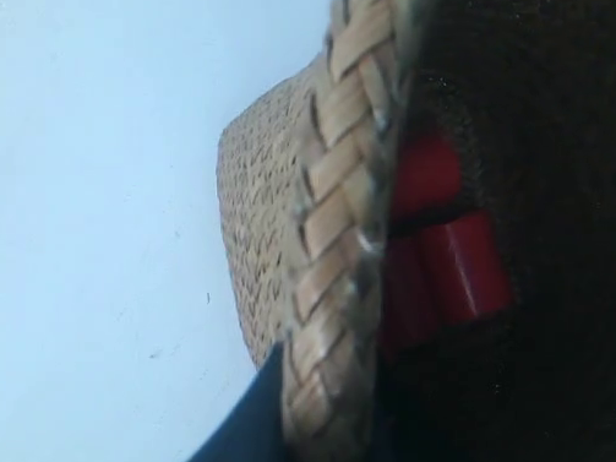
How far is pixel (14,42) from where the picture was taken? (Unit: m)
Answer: Looks like 0.303m.
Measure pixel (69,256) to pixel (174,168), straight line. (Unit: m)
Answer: Roughly 0.069m in a straight line.
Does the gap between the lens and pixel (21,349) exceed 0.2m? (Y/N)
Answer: Y
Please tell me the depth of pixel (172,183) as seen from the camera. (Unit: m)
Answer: The depth is 0.323m.
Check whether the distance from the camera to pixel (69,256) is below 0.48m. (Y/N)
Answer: Y
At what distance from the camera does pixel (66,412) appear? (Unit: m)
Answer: I'd say 0.296m.
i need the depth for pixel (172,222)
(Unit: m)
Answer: Close to 0.321m.
